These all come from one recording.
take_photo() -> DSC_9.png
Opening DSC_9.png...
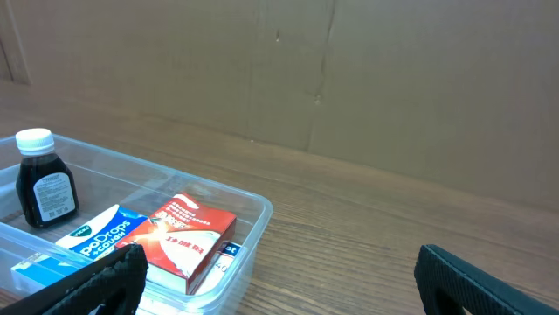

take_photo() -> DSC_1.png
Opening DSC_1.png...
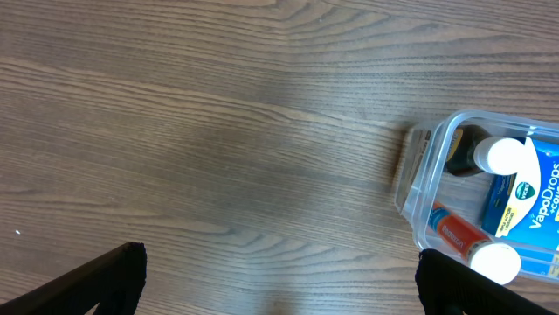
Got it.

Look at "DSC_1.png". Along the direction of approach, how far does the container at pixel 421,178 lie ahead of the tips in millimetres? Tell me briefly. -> Roughly 154 mm ahead of the tips.
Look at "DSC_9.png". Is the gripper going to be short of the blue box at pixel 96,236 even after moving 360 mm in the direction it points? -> no
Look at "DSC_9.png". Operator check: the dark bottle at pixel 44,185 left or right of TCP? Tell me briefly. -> I'm going with left.
